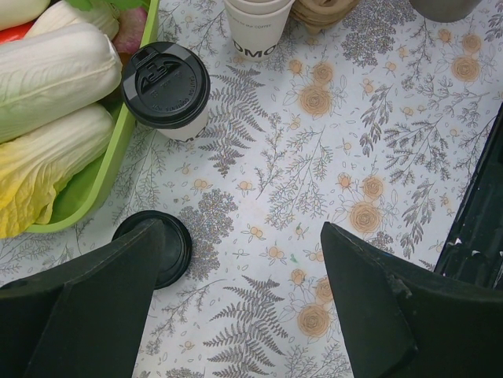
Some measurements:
Would the black lid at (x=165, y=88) be cut away before the middle if you cropped the photo bit by bit from its right side?
=> no
Would the black lid be in the half of this photo touching the neighbouring image if the neighbour went on the left?
=> yes
